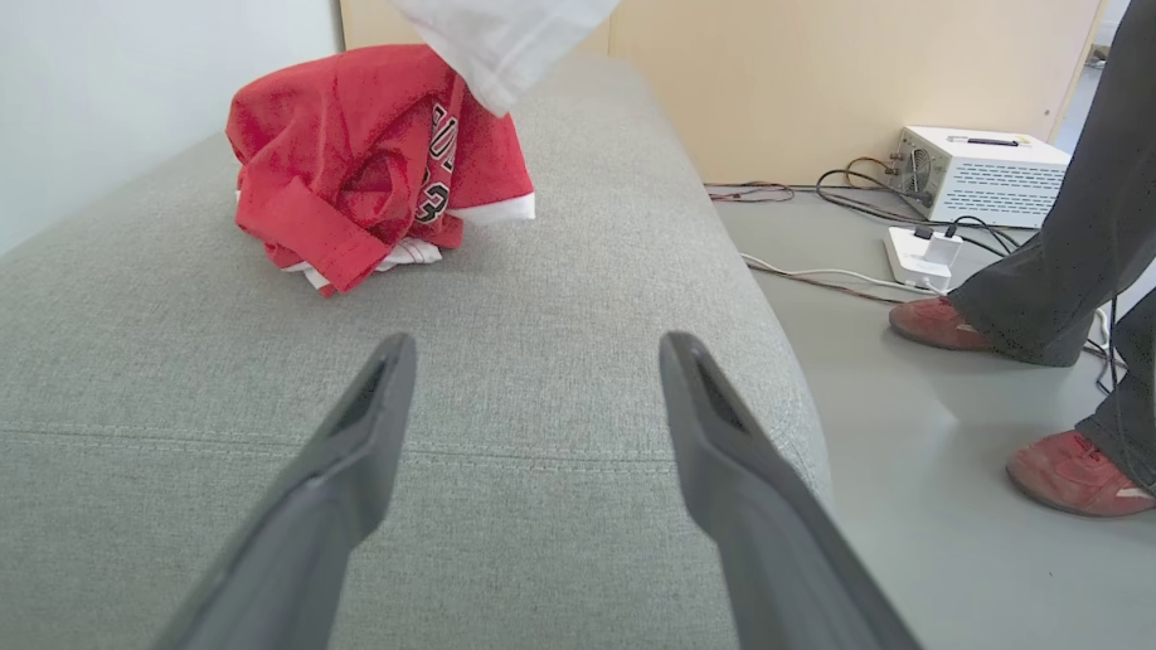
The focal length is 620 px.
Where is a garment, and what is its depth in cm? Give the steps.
Pixel: (380, 161)
Opposite edges: (238, 206), (499, 117)
Apparent span = √((499 − 238)² + (206 − 117)²) = 276 px
Actual span ≈ 14.9 cm
Distance = focal length × actual span / apparent span = 620 × 14.9 / 276 = 33.5 cm
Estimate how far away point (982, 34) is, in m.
1.262
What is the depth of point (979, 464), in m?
0.709
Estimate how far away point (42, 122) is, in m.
0.533
